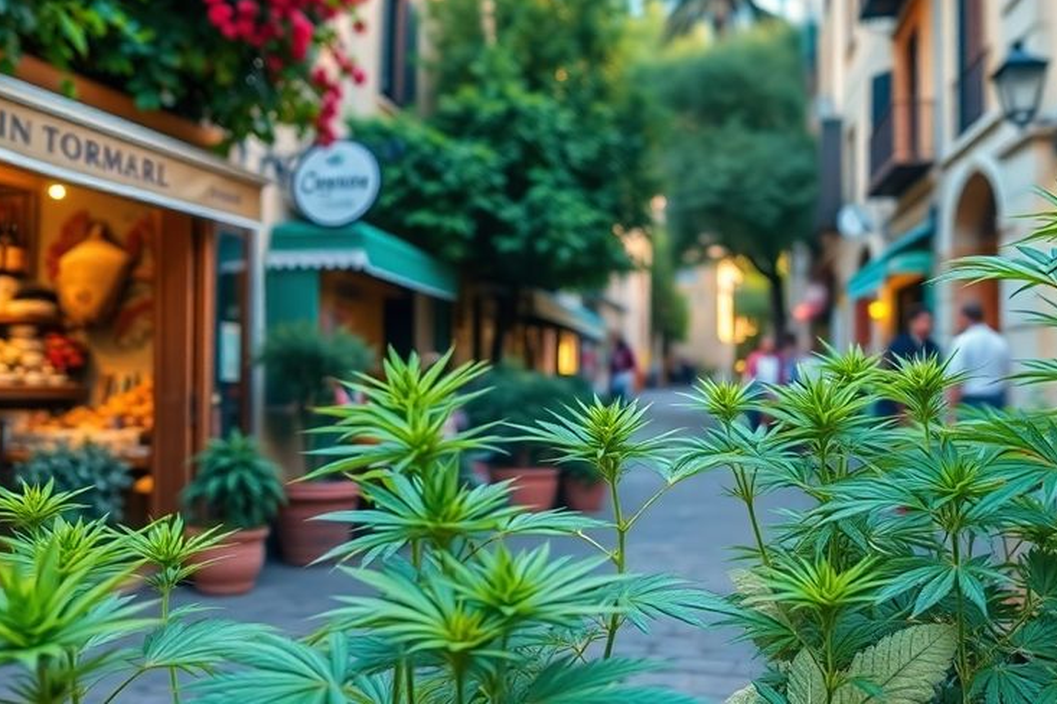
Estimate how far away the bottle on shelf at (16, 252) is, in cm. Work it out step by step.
Endpoints: (15, 222), (15, 275)
True span: about 35.7 cm
Span in pixels = 275 - 222 = 53 px
Focal length: about 1060 px
Depth = focal length * true span / span in pixels = 1060 * 35.7 / 53 = 714.0 cm
